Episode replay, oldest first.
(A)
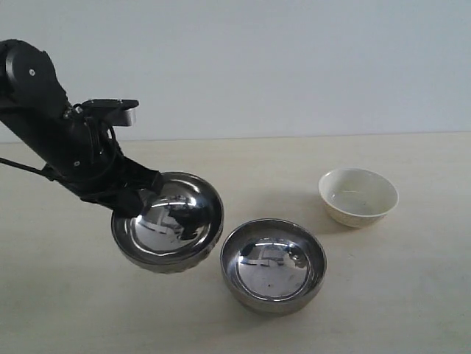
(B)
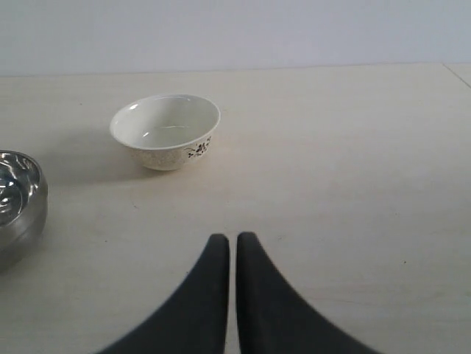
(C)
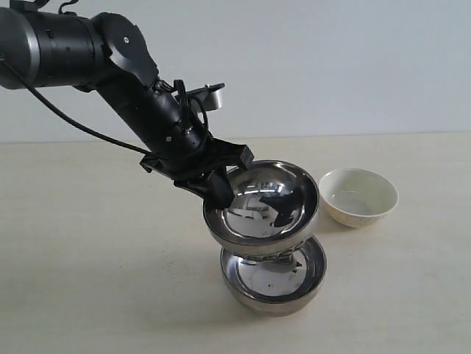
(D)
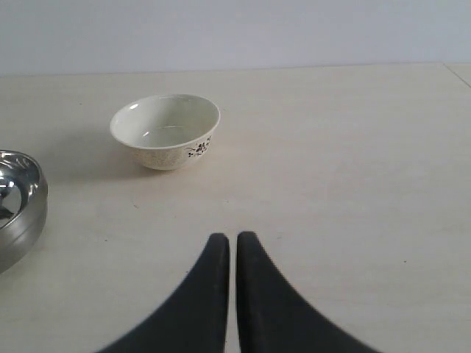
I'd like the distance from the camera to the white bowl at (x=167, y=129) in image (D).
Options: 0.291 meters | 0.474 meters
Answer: 0.474 meters
